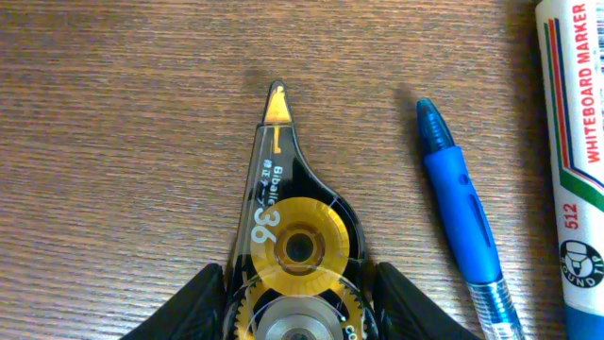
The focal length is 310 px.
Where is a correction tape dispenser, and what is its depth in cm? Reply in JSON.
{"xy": [282, 203], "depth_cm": 8.5}
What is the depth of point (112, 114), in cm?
10.8
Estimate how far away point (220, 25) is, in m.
0.107
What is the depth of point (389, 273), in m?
0.078
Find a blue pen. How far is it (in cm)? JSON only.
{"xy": [463, 217], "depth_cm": 9.0}
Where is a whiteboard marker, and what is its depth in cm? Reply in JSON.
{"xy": [576, 141], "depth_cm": 8.7}
